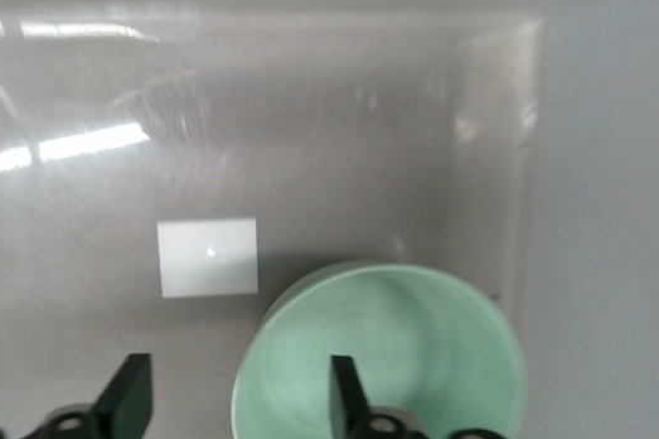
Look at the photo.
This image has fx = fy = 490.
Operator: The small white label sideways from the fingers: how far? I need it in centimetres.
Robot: Left 1.9 cm.
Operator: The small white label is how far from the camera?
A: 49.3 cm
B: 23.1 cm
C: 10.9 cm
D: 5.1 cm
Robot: B
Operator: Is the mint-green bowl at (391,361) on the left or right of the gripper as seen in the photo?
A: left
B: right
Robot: B
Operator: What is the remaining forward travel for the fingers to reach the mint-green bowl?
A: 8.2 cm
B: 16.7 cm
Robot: A
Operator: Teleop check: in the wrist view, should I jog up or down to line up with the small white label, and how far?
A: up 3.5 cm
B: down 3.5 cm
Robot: A
